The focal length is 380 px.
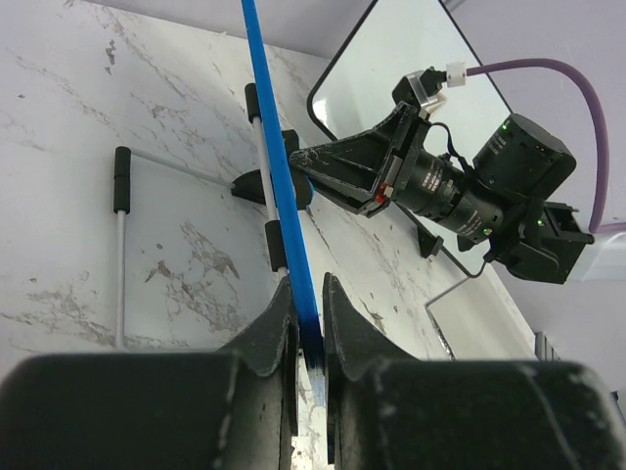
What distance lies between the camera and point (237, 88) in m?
0.441

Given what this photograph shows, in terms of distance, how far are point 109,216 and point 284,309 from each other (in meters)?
0.200

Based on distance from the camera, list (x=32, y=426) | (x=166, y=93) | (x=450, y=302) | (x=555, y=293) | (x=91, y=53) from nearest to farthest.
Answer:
(x=32, y=426) → (x=91, y=53) → (x=166, y=93) → (x=450, y=302) → (x=555, y=293)

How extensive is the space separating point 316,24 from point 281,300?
0.580m

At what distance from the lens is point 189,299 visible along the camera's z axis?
10.67 inches

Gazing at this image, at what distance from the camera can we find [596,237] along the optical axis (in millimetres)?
358

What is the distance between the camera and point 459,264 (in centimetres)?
62.0

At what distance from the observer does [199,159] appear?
343 mm

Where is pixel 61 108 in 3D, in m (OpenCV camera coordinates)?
(-0.182, -0.091, 0.267)

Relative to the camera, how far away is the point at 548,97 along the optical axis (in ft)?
2.441

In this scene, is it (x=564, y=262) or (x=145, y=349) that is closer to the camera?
(x=145, y=349)

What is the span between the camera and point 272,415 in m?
0.060

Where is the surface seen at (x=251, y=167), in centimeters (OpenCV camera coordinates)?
(-6.8, -7.0, 39.2)

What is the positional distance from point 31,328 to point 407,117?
316 millimetres

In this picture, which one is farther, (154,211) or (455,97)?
(455,97)

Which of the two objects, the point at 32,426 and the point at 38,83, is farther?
the point at 38,83

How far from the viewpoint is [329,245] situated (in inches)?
16.82

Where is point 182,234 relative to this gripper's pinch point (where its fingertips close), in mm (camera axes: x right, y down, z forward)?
(-102, -20, 143)

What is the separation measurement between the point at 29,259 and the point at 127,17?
27.1 centimetres

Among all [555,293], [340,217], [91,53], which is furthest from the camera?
[555,293]

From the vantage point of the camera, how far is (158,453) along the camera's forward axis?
0.029 m

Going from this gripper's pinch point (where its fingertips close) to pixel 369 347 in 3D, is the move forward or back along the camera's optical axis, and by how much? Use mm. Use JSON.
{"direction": "back", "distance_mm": 66}

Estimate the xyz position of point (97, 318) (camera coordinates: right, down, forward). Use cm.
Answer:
(-12.9, 4.8, 22.1)

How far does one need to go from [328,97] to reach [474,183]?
213 millimetres

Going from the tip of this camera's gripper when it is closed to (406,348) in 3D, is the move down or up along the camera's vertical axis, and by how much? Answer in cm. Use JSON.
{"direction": "down", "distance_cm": 11.0}

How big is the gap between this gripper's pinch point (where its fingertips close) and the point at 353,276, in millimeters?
288

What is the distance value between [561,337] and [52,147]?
1010 mm
